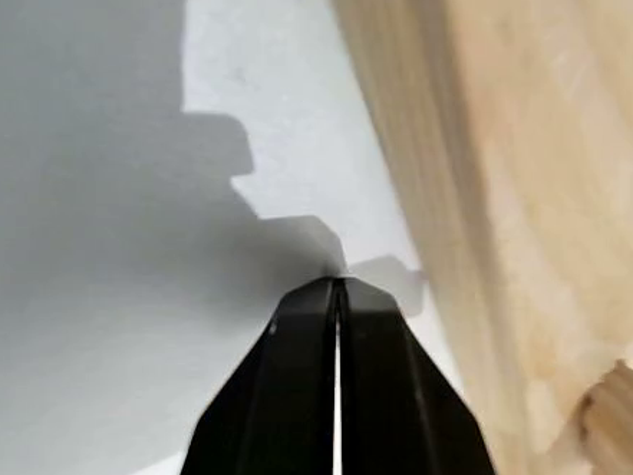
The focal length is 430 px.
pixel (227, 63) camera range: 7 centimetres
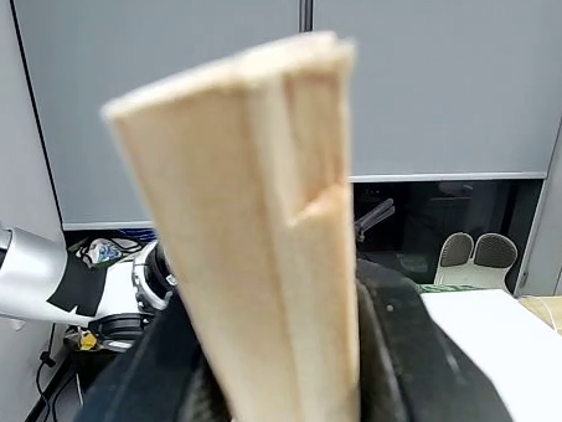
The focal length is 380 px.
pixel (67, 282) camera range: 33 centimetres
